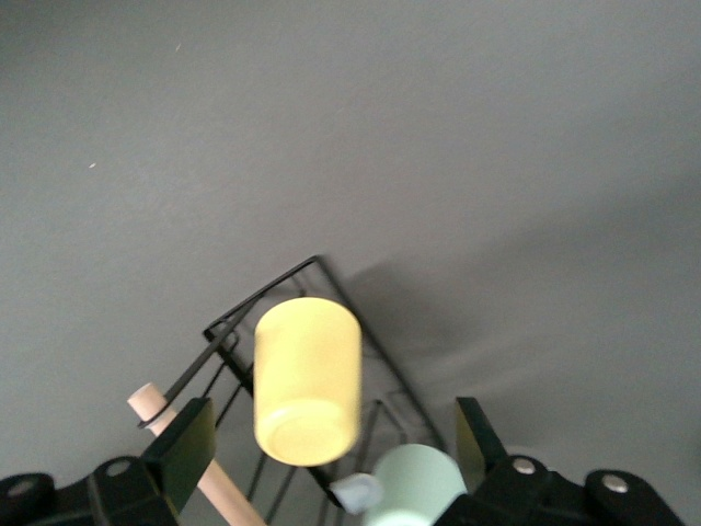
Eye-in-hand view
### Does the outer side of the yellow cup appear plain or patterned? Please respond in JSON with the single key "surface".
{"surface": "plain"}

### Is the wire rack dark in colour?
Yes, it is black.

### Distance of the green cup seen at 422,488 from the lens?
28.0 cm

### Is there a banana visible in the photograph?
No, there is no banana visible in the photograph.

